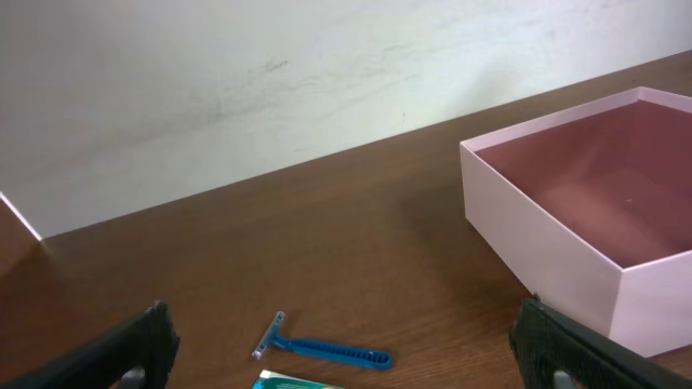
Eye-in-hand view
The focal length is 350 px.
Operator: Tell me the along-axis distance from the gripper's tips to the blue razor located at (373,360). I need it in centimeters. A rough figure will do. Spell it out.
Robot: eleven centimetres
Operator: What two moves in the plane normal to the approach direction would put the TCP in line with the blue razor located at (373,360) (centimeters)? A rough figure will do. Spell it out.
Robot: two centimetres right, sixteen centimetres down
